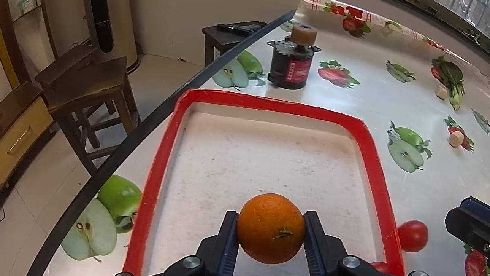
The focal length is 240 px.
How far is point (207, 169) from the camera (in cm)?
21.1
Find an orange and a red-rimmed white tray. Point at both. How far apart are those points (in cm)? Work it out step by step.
Orange: pixel (270, 224), depth ≈ 10.3 cm
Red-rimmed white tray: pixel (228, 149), depth ≈ 22.9 cm
Difference across the image ≈ 5.7 cm
Depth difference = 22.9 - 10.3 = 12.6 cm
Straight-line distance = √(difference across the image² + depth difference²) = √(5.7² + 12.6²) = 13.8 cm
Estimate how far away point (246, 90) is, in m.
0.307
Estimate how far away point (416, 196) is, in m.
0.238
